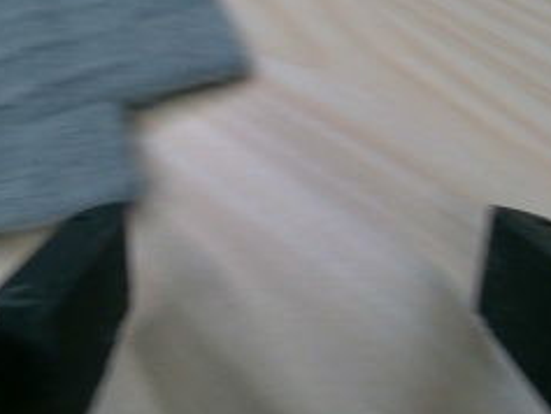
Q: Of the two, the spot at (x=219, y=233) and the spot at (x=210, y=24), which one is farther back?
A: spot at (x=210, y=24)
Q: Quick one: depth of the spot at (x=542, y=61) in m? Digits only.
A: 0.144
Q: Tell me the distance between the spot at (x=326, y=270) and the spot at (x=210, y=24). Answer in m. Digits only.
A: 0.082
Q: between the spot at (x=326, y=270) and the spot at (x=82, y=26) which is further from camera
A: spot at (x=82, y=26)
